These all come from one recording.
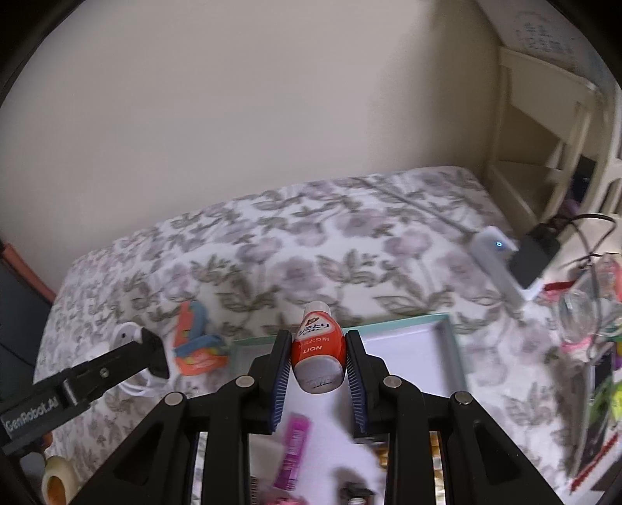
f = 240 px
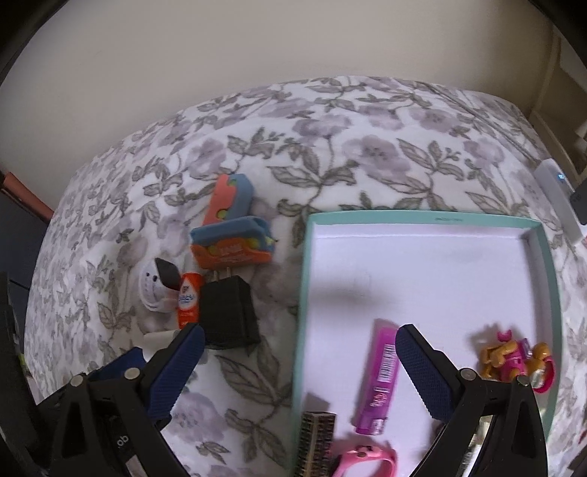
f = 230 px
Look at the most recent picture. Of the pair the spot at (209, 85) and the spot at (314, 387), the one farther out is the spot at (209, 85).
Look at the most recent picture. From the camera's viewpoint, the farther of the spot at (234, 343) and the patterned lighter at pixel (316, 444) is the spot at (234, 343).
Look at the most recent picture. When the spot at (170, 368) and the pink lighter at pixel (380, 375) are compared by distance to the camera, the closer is the spot at (170, 368).
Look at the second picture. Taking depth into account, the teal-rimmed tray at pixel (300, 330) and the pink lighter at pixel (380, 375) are 6.4 cm apart.
